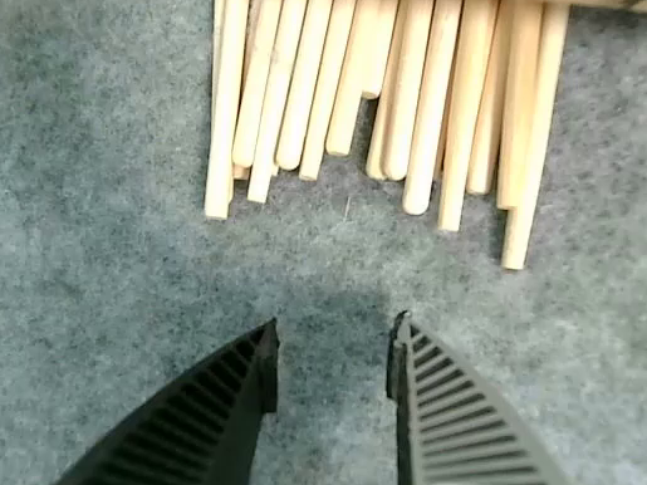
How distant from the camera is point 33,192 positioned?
15.2 centimetres

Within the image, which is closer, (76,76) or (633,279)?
(633,279)

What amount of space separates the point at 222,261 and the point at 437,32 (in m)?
0.075

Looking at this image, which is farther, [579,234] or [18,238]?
[18,238]

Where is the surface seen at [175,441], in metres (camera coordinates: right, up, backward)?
(-0.025, -0.033, -0.093)

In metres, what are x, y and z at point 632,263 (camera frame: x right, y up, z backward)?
(0.068, -0.005, -0.128)

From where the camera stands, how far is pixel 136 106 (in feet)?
0.490

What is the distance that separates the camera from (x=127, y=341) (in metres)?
0.145

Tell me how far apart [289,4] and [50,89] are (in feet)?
0.228

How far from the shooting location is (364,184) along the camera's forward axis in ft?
0.457

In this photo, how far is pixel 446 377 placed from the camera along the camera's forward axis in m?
0.105

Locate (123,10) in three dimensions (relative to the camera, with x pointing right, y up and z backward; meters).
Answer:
(-0.054, 0.062, -0.152)

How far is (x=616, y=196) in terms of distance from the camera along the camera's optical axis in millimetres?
130

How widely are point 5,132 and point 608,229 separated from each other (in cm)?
15.6

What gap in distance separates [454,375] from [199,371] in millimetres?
49

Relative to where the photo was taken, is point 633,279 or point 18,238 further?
point 18,238

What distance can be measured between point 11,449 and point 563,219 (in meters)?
0.151

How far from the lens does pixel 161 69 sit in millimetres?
149

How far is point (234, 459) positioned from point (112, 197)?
8.0cm

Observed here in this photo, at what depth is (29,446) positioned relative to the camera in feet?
0.482

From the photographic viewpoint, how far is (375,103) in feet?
0.463
